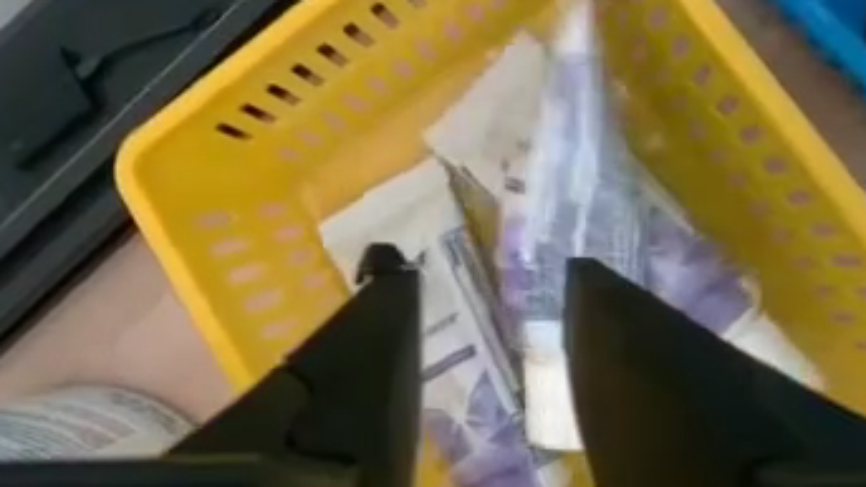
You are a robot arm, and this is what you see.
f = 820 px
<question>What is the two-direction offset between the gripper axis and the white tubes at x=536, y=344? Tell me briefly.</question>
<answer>Move 2 cm right and 4 cm down.</answer>
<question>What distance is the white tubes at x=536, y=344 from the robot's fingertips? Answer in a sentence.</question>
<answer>The distance from the fingertips to the white tubes at x=536, y=344 is 7 cm.</answer>
